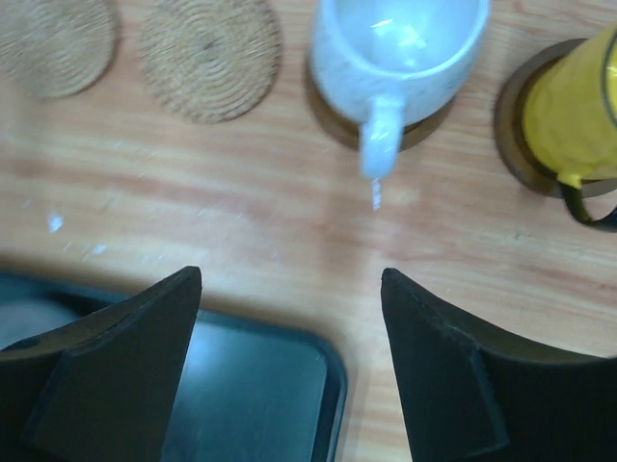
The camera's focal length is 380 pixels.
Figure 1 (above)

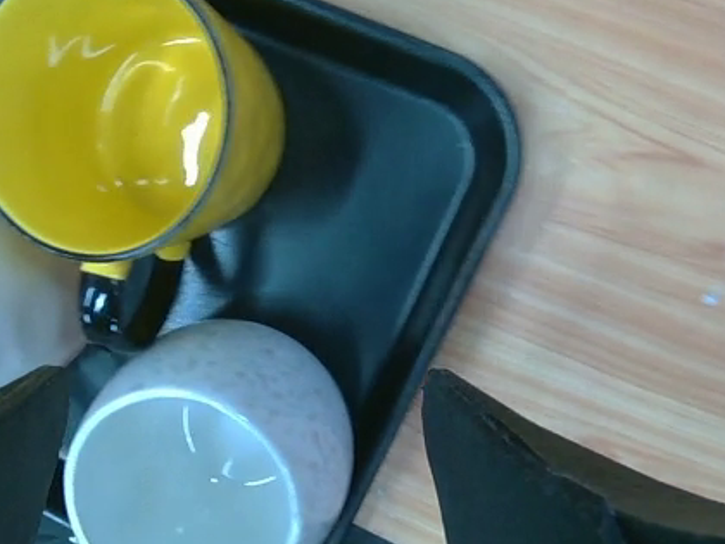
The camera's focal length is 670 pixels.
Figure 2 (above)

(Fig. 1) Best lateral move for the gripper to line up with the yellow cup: right.
